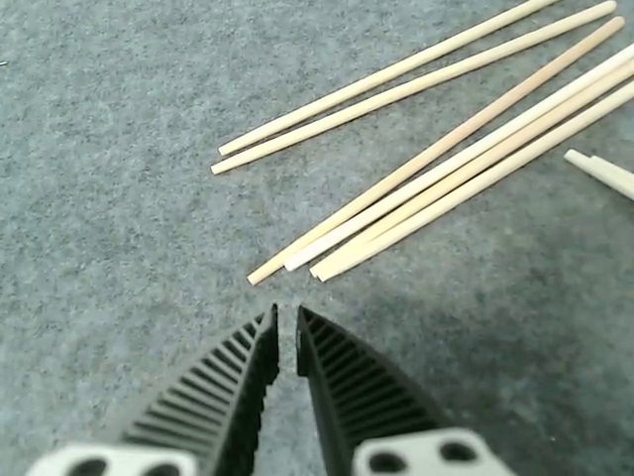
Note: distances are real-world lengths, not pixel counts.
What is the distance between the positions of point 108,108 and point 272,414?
7.07 inches

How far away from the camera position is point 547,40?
0.195 meters

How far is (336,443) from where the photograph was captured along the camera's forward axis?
0.268 ft

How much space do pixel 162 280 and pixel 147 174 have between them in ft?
0.186

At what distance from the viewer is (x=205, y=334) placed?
17.6cm

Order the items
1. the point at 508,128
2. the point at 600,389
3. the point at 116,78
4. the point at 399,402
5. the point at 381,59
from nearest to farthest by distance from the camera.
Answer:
the point at 399,402, the point at 600,389, the point at 508,128, the point at 381,59, the point at 116,78

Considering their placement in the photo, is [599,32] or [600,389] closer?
[600,389]

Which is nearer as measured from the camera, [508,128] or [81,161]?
[508,128]

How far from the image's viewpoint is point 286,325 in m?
0.170

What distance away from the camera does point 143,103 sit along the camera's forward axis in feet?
0.766

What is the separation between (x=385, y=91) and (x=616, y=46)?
97 millimetres

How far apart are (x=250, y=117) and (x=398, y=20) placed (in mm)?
86

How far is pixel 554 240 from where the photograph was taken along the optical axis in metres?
0.162

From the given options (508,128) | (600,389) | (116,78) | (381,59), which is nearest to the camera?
(600,389)

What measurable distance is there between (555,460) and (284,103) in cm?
17.6

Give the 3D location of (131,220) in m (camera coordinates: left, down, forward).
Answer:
(0.085, -0.009, 0.206)

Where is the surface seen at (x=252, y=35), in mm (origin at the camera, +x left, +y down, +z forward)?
(34, -107, 236)

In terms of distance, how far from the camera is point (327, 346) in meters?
0.112

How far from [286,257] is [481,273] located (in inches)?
2.91

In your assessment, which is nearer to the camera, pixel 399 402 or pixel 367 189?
pixel 399 402

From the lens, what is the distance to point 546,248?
0.161m

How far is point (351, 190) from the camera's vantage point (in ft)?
0.613

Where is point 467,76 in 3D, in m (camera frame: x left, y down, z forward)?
(-0.066, -0.071, 0.197)
